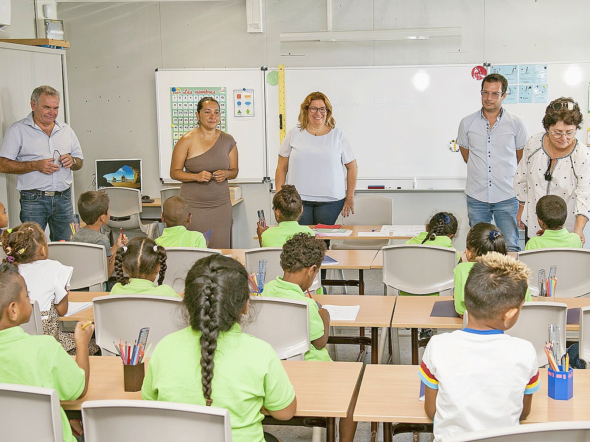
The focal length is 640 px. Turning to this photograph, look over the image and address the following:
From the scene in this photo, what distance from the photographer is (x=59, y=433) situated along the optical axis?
1.83 meters

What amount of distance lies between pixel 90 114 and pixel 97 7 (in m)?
1.16

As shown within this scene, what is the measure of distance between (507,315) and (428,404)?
350 millimetres

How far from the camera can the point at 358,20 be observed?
21.9 ft

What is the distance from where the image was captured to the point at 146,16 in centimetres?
708

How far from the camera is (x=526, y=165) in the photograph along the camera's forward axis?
4328 mm

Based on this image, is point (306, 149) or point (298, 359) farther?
point (306, 149)

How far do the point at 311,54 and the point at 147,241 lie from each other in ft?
14.1

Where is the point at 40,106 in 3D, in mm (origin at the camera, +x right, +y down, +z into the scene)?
(-2017, -912, 5204)

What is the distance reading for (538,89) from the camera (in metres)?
6.40

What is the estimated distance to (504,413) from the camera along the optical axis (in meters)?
1.75

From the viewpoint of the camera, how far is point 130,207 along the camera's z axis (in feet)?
22.1

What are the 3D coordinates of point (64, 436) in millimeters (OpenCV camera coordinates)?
(-685, 641, 1960)

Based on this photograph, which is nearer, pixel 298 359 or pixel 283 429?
pixel 298 359

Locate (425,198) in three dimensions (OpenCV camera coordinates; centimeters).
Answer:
(141, -24, 686)

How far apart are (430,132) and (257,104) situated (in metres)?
1.88

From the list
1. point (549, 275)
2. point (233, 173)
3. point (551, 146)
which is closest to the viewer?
point (549, 275)

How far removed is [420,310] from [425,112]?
4.01 m

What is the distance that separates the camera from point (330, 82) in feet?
22.3

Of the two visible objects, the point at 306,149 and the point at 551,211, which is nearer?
the point at 551,211

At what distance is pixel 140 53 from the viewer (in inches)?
282

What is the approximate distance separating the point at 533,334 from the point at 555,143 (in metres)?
1.89

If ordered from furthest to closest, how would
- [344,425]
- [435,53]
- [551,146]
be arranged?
1. [435,53]
2. [551,146]
3. [344,425]
